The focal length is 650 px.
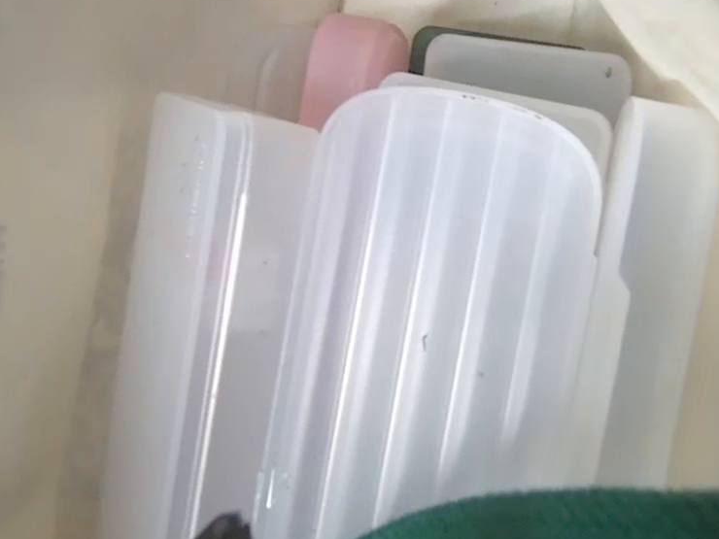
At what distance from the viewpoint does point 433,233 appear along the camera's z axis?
145 mm

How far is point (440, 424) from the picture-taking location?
0.147 meters

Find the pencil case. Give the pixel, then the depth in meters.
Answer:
(453,301), 0.144 meters

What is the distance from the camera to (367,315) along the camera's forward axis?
15.5 centimetres

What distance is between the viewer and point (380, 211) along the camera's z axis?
0.496ft

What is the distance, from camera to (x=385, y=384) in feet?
0.502

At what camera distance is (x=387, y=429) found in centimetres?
15.3

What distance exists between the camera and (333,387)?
16.1 centimetres

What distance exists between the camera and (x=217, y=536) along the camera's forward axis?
98mm
